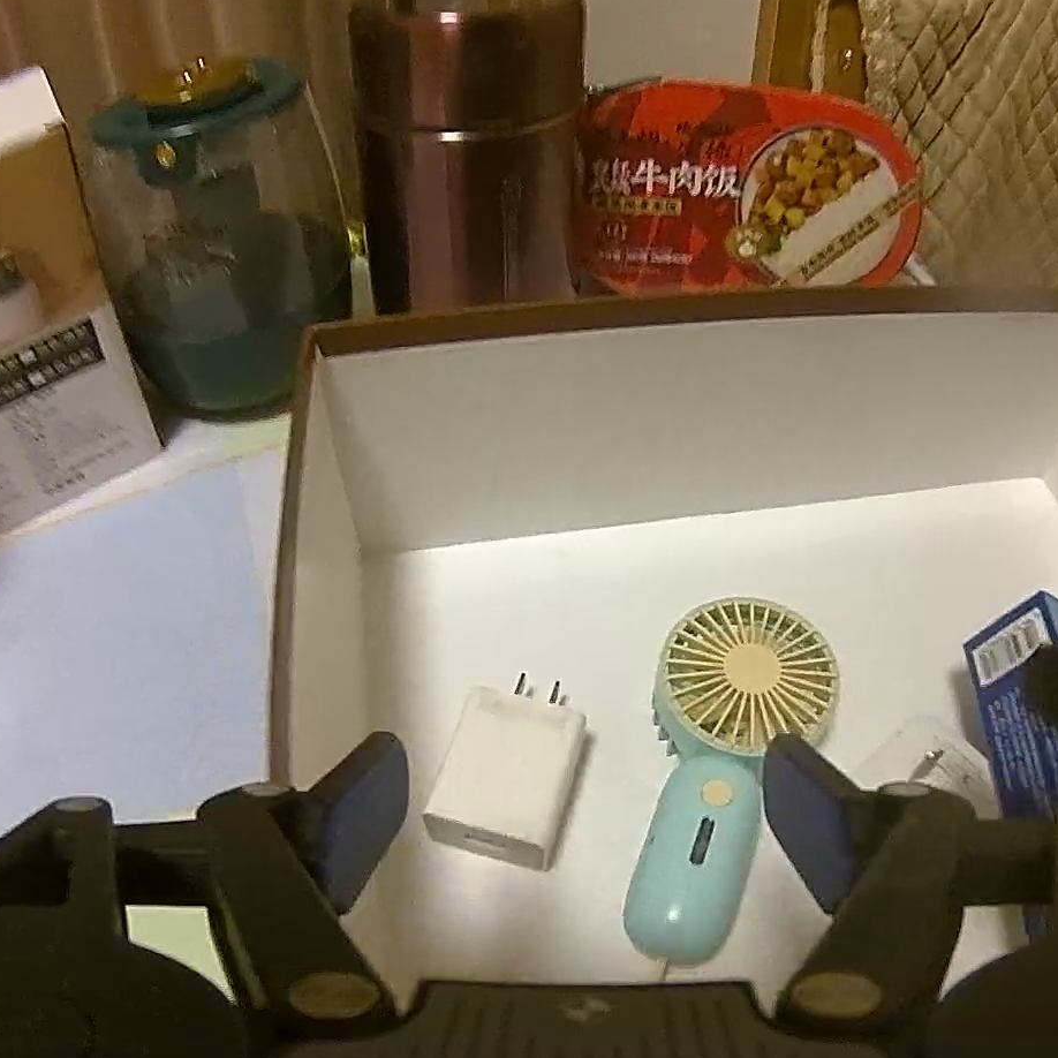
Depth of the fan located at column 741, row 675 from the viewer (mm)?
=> 283 millimeters
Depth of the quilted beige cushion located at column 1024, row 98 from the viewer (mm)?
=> 547 millimeters
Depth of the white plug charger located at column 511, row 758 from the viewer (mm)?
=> 268 millimeters
